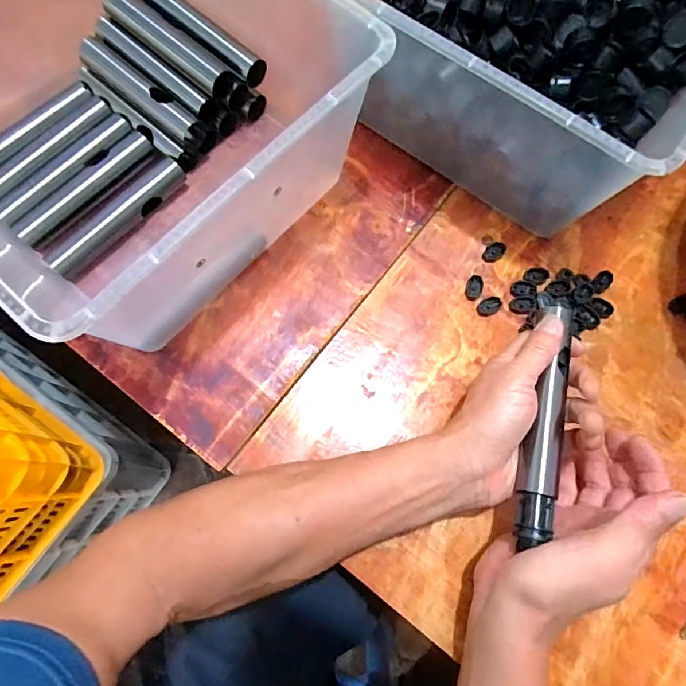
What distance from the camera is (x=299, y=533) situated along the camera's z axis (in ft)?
0.988

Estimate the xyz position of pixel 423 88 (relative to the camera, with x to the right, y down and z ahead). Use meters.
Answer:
(0.067, -0.211, 0.381)

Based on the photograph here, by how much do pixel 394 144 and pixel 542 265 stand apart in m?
0.190

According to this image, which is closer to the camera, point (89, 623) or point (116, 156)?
point (89, 623)

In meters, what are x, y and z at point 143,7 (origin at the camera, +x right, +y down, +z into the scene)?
(-0.181, -0.304, 0.416)

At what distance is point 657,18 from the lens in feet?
1.267

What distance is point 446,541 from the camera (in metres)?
0.355

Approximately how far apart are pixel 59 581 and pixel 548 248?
0.457 metres

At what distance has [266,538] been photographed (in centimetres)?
29.9

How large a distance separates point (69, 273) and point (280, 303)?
0.177 m

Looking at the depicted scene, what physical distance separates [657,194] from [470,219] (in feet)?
0.627

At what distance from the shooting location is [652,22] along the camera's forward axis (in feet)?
1.271

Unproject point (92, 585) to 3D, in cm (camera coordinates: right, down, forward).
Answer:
(-14.5, 14.0, 26.5)

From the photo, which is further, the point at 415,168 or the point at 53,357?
the point at 53,357

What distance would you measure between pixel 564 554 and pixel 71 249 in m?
0.428

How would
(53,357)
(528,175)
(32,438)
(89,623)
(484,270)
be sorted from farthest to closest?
(53,357) > (32,438) > (484,270) > (528,175) > (89,623)

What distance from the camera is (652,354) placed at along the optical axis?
15.87 inches

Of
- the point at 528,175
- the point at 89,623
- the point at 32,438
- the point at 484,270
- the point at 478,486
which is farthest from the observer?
the point at 32,438

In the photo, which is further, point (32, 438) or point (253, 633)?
point (32, 438)

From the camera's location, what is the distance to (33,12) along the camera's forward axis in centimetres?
50.1

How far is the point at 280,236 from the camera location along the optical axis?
1.379 ft

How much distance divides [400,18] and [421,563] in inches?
15.51

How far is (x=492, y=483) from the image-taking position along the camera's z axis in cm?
31.3
